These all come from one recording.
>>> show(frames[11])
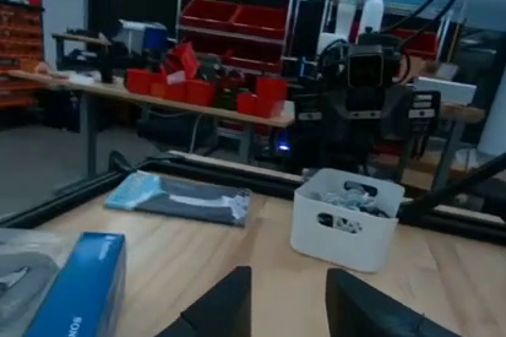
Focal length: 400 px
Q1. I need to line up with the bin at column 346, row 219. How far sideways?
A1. right by 10.0 cm

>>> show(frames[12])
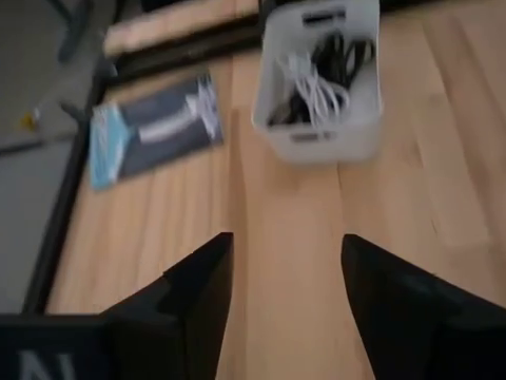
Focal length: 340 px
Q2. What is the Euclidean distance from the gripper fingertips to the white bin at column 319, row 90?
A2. 33.0 cm

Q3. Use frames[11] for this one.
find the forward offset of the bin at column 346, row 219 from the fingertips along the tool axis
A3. 37.7 cm

